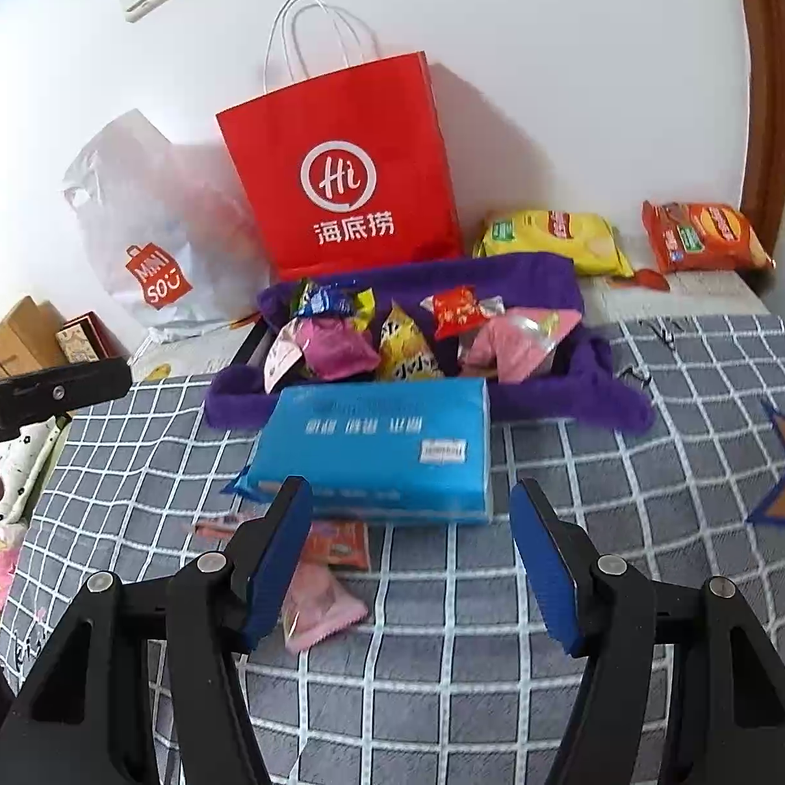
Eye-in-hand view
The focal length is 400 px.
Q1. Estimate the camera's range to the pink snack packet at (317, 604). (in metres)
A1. Estimated at 0.209 metres.

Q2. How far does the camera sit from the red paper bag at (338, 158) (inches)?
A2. Estimated at 14.5 inches.

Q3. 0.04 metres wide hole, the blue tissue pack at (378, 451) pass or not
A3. no

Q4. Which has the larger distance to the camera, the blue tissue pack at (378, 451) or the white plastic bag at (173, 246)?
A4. I think the white plastic bag.

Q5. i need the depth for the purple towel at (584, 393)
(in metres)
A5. I'd say 0.268 metres.

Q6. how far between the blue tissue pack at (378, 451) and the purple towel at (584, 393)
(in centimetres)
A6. Roughly 15.1 centimetres.

